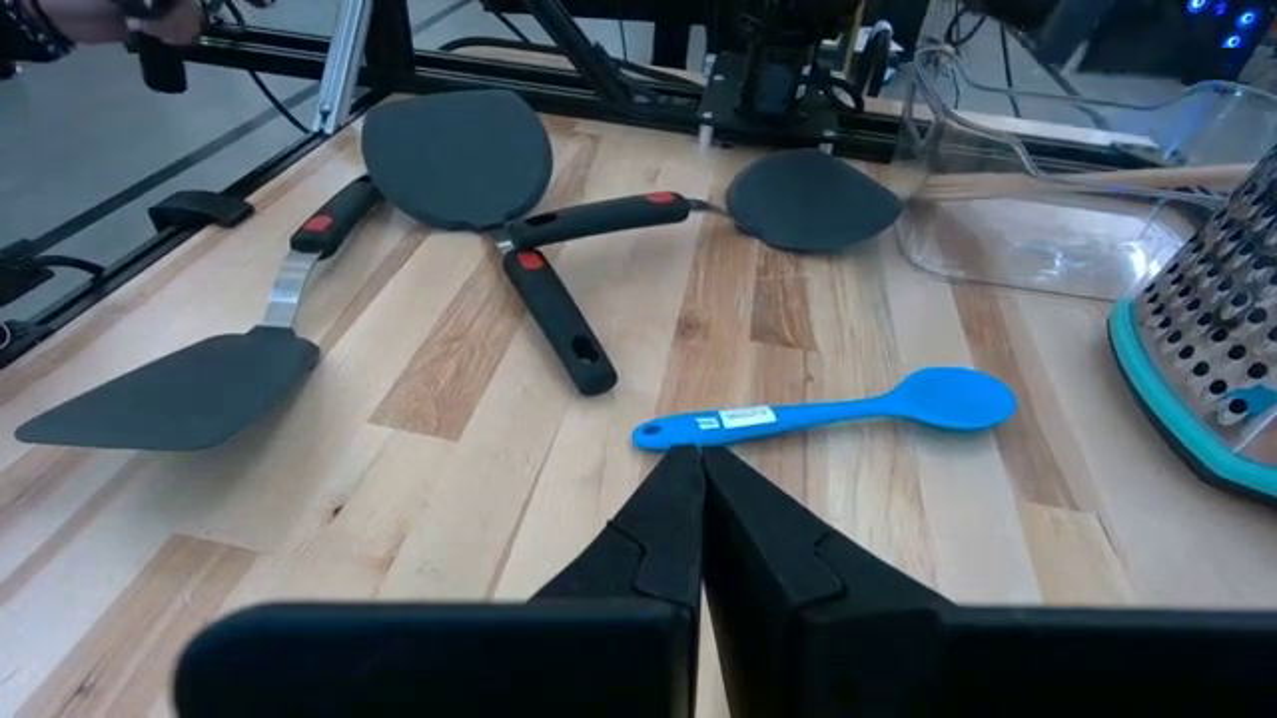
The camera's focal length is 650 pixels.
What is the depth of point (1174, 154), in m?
0.58
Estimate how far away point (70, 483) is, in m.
0.27
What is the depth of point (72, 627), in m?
0.23
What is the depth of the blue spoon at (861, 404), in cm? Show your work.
Physical size ≈ 18.6 cm
Opposite edges: (663, 417), (1014, 395)
Apparent size = sqrt((1014 - 663)^2 + (417 - 395)^2) = 352 px
Distance = focal length * physical size / apparent size = 650 * 18.6 / 352 = 34.3 cm
